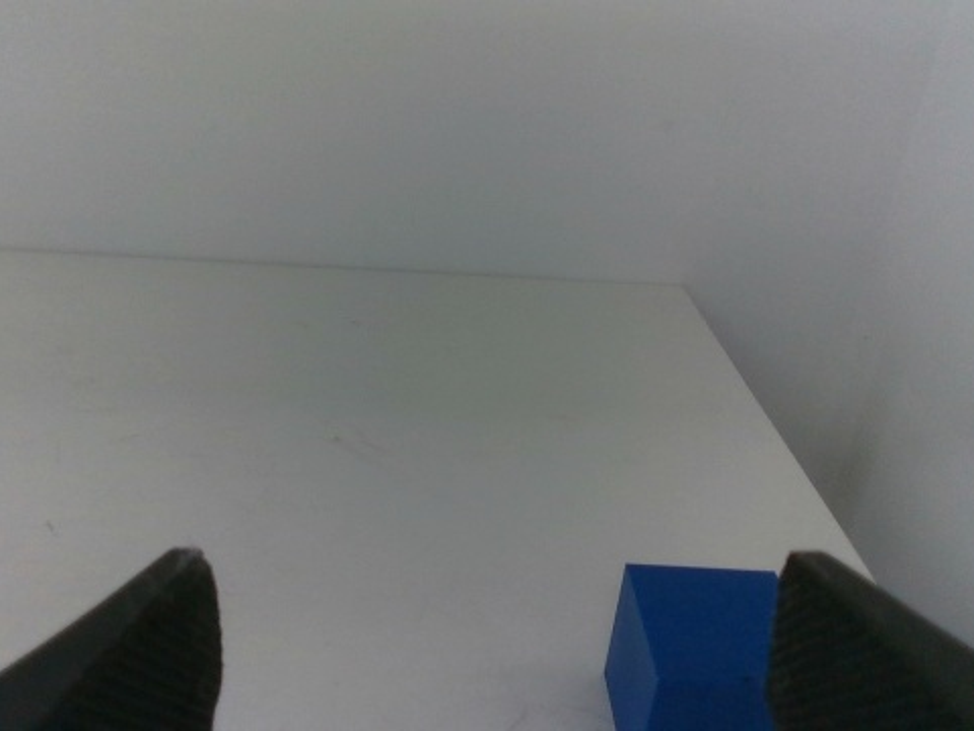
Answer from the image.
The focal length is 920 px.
**Question:** Where does the blue cube near (690, 648) sit, left or right, with respect to the gripper?
**Answer:** Right

**Question:** How far is the blue cube near (690, 648) beyond where the jaws currently end, along the gripper axis?
**Answer:** 4.7 inches

